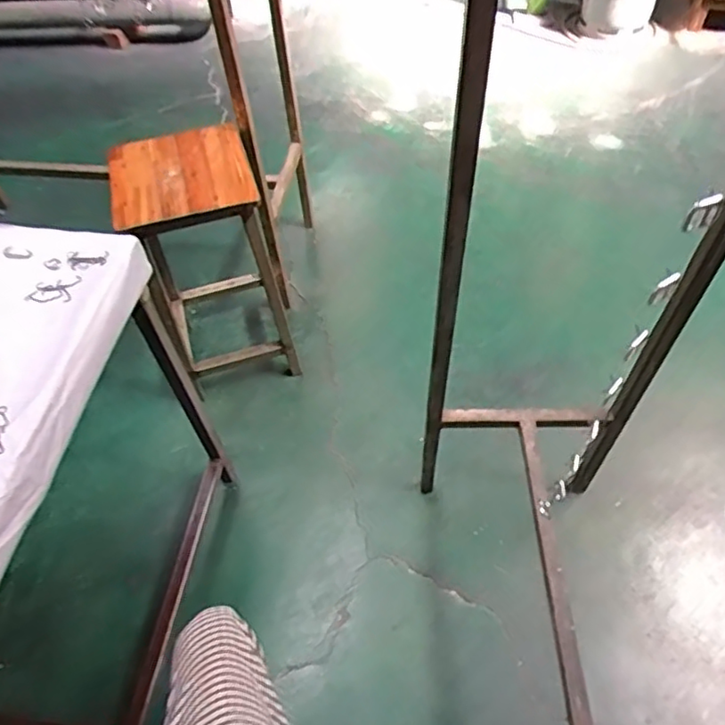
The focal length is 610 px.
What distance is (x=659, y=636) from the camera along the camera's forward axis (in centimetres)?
130.4

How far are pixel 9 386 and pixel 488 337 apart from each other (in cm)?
134.2

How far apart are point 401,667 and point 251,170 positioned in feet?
4.04

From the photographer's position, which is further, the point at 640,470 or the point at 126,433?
the point at 126,433

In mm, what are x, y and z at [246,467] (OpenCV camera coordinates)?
(-332, 299, 1738)

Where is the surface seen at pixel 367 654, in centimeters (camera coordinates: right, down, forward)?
(1.1, 63.4, 132.3)

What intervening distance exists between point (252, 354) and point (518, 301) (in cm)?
83.0

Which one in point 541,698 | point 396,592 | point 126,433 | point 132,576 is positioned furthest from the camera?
point 126,433

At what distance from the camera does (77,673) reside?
1.35 m

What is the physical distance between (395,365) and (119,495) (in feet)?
2.80

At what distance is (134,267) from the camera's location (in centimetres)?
94.7

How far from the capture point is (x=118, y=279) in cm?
91.1

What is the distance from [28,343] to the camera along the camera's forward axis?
2.747ft

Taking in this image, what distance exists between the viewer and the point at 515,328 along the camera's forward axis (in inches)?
73.25

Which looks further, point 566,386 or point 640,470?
point 566,386

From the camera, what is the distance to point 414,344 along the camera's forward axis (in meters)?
1.85

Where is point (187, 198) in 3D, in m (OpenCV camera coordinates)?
(-0.397, -0.373, 1.382)

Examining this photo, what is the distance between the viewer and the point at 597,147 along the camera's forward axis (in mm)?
2572

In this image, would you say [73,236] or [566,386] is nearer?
[73,236]

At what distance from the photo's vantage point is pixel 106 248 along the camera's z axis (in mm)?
942

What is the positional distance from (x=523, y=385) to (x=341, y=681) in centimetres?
99.6

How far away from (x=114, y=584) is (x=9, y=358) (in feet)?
3.04

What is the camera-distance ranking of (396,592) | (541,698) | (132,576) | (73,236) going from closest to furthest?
1. (73,236)
2. (541,698)
3. (396,592)
4. (132,576)
